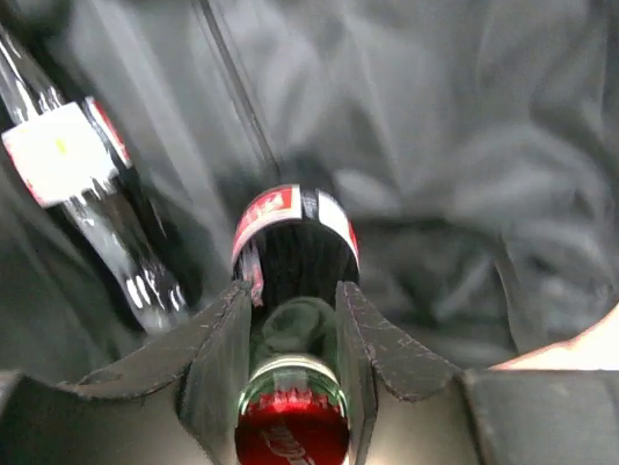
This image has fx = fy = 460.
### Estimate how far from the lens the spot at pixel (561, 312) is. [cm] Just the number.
31.4

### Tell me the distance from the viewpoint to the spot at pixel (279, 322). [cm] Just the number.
13.8

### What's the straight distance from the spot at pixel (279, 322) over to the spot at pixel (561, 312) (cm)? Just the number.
25.8

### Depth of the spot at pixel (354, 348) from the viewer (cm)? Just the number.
9.5

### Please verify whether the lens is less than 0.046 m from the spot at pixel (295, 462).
No.

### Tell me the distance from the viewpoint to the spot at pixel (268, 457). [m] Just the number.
0.107

